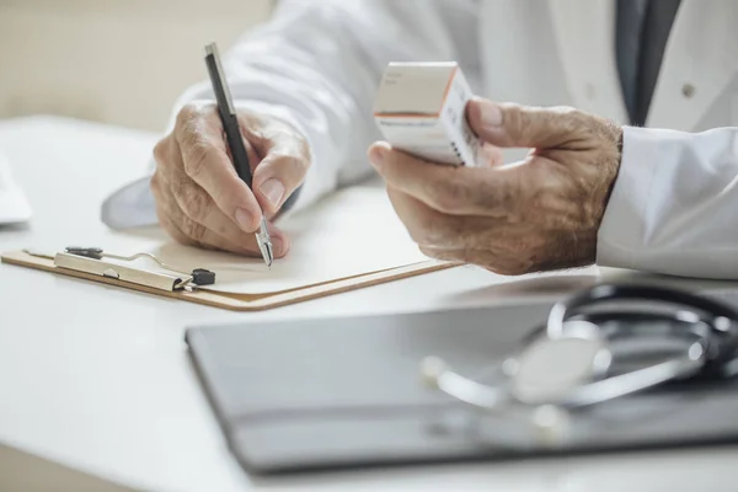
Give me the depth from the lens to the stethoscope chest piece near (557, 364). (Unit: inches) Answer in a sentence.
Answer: In camera coordinates, the stethoscope chest piece near (557, 364) has a depth of 25.7 in.
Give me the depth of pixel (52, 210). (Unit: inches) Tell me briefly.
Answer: In camera coordinates, pixel (52, 210) has a depth of 41.1 in.
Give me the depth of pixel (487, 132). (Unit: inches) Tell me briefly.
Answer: In camera coordinates, pixel (487, 132) has a depth of 30.7 in.
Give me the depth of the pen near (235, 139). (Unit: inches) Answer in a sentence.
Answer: In camera coordinates, the pen near (235, 139) has a depth of 37.4 in.
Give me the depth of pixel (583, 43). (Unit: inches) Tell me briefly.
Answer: In camera coordinates, pixel (583, 43) has a depth of 46.4 in.
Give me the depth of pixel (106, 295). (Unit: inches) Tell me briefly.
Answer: In camera coordinates, pixel (106, 295) has a depth of 32.8 in.
